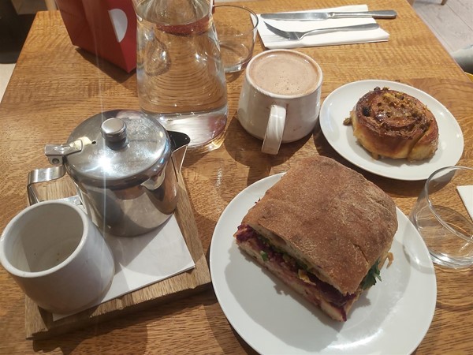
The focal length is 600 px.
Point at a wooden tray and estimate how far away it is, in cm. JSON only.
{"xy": [131, 299], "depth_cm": 57.9}
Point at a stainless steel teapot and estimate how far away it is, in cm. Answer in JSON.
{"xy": [119, 170], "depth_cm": 55.1}
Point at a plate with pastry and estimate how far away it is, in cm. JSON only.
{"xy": [390, 128], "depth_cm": 70.5}
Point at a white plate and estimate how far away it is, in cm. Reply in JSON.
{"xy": [389, 166], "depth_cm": 70.8}
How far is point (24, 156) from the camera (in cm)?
71.5
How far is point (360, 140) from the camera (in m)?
0.727
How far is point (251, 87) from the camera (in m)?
0.690
